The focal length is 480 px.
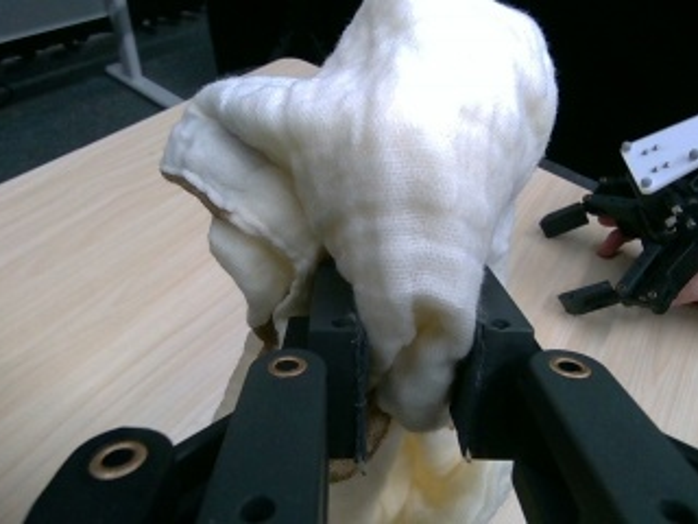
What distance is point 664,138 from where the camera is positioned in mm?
336

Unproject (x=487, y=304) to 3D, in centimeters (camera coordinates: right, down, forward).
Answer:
(2.5, 0.8, 8.7)

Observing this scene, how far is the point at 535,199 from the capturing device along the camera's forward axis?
48.9 cm

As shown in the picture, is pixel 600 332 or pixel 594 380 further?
pixel 600 332

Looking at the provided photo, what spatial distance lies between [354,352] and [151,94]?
6.009 feet

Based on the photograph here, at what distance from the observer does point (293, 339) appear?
0.086 meters

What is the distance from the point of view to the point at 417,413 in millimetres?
90

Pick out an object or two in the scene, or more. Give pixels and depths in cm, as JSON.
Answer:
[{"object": "cloth", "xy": [387, 197], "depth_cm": 7.7}]

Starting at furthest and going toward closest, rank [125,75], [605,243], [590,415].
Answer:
[125,75] > [605,243] > [590,415]

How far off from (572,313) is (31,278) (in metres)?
0.421

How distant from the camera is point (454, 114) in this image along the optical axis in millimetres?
76

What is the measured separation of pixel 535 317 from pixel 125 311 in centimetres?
31.7

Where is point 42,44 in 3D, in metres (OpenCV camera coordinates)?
(-1.095, -0.776, 1.700)

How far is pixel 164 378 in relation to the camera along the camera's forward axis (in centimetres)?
31.3

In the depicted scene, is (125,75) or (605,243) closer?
(605,243)

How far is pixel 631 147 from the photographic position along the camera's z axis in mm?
350

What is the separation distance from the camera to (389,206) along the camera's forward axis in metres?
0.077

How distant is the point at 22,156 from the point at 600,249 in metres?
1.612
